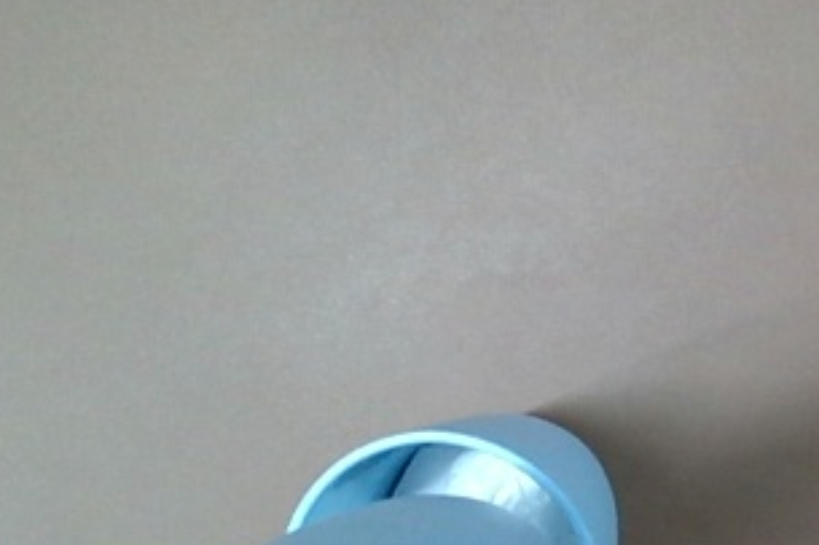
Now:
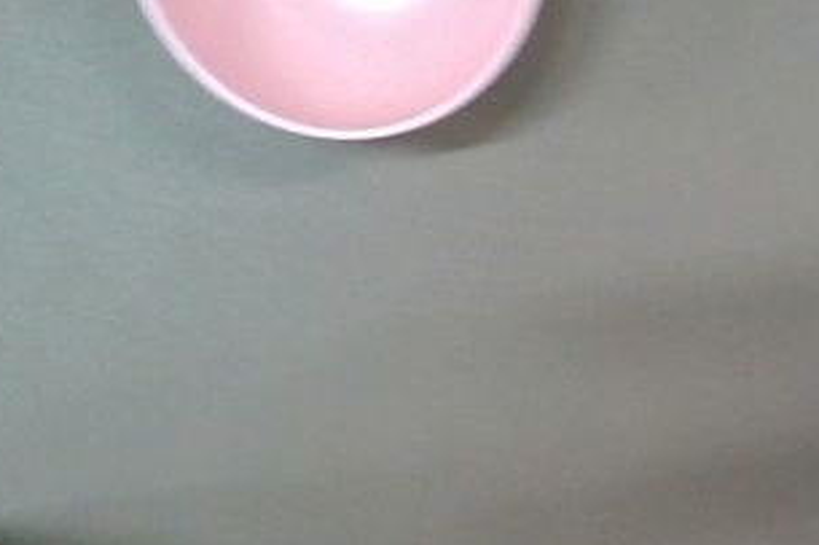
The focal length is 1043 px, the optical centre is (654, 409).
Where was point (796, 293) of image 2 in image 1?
out of view
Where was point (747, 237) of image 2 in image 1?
out of view
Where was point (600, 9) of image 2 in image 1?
out of view
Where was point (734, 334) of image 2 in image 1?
out of view
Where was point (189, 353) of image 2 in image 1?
[785, 114]
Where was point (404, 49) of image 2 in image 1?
out of view
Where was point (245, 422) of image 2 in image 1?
out of view
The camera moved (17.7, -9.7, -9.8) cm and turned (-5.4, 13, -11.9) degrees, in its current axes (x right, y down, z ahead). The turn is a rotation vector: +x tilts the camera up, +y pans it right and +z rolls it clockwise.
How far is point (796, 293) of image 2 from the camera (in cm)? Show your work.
Same point in image 1: out of view, so can't triangulate
Estimated depth ≈ 43.4 cm
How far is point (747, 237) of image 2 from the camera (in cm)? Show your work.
Same point in image 1: out of view, so can't triangulate
Estimated depth ≈ 42.7 cm
